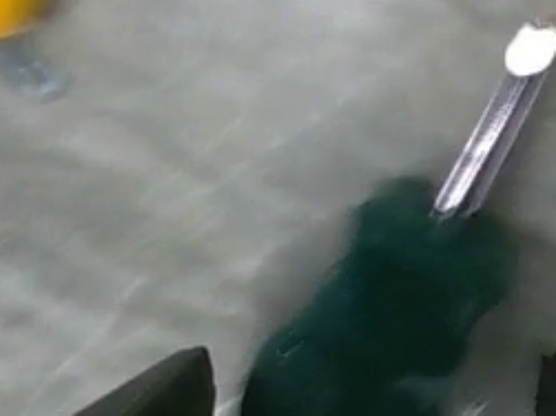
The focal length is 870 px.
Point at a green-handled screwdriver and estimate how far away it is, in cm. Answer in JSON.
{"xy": [351, 381], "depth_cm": 13.1}
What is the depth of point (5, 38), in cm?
14.8
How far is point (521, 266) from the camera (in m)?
0.142
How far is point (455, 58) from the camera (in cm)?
12.8
